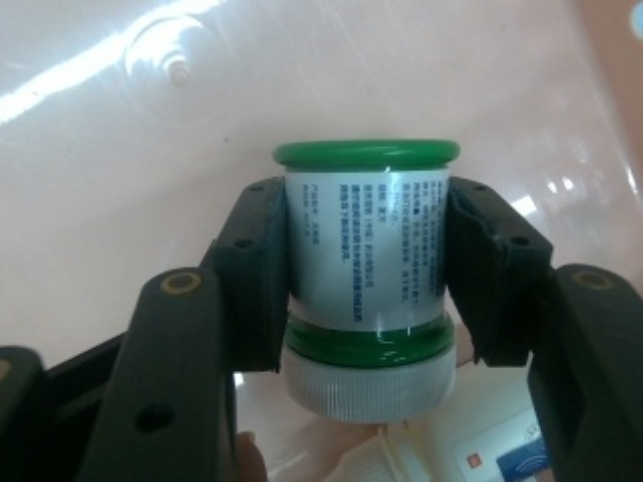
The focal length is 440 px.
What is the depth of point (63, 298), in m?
0.116
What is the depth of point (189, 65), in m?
0.108
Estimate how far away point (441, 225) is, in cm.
9.0
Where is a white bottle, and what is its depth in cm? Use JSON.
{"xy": [473, 442], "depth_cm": 10.0}
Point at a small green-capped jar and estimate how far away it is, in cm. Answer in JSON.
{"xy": [368, 334], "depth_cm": 8.7}
